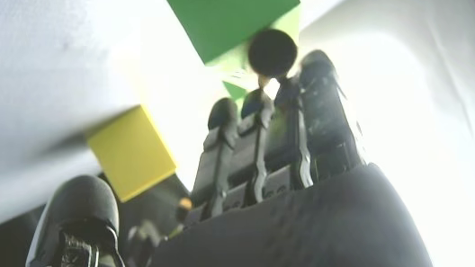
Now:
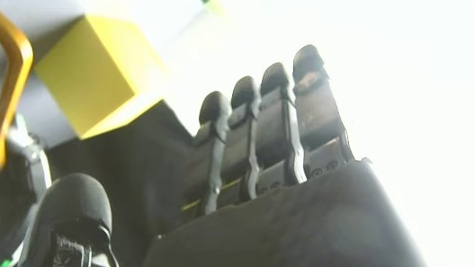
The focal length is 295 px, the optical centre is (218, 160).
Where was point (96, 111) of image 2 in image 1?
[140, 180]
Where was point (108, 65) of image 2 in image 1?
[156, 144]
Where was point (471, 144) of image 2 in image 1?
[428, 212]
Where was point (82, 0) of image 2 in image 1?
[145, 96]
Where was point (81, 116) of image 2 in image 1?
[125, 183]
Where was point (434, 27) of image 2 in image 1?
[396, 122]
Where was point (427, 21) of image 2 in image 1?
[390, 117]
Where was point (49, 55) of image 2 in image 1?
[102, 132]
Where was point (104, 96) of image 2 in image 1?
[149, 168]
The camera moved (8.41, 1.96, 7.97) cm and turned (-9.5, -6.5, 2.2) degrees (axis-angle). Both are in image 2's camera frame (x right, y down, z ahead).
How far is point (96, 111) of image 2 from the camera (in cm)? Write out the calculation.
Same point in image 1: (140, 180)
Lens distortion: small
Without the rotation = (140, 180) rotated by (9.5, 6.5, -2.2) degrees = (175, 133)
Parallax in x = 175 - 96 = 79 px
Pixels from centre = 175 - 218 = -43 px
Depth = (focal length × move right - pixels from centre × move ahead) / parallax = (295 × 8.41 - (-43) × 7.97) / 79 = (2480.95 - (-342.71)) / 79 = 2823.66 / 79 = 35.7 cm
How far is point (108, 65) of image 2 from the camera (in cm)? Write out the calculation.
Same point in image 1: (156, 144)
Lens distortion: small
Without the rotation = (156, 144) rotated by (9.5, 6.5, -2.2) degrees = (188, 97)
Parallax in x = 188 - 108 = 80 px
Pixels from centre = 188 - 218 = -30 px
Depth = (focal length × move right - pixels from centre × move ahead) / parallax = (295 × 8.41 - (-30) × 7.97) / 80 = (2480.95 - (-239.1)) / 80 = 2720.05 / 80 = 34.0 cm
